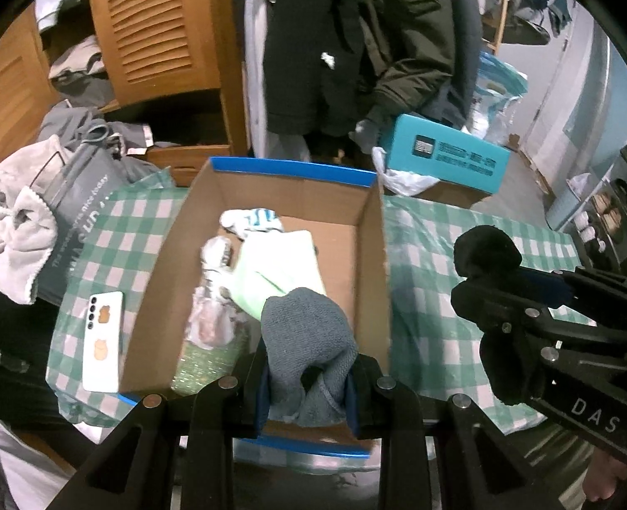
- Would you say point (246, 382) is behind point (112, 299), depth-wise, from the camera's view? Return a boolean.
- False
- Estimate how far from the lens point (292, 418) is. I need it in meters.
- Around 0.088 meters
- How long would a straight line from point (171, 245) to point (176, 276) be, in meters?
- Around 0.038 meters
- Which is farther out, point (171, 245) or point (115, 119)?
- Point (115, 119)
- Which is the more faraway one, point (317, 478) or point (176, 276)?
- Point (317, 478)
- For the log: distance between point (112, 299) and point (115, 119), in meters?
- Around 0.788 meters
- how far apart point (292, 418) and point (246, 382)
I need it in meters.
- Around 0.029 meters
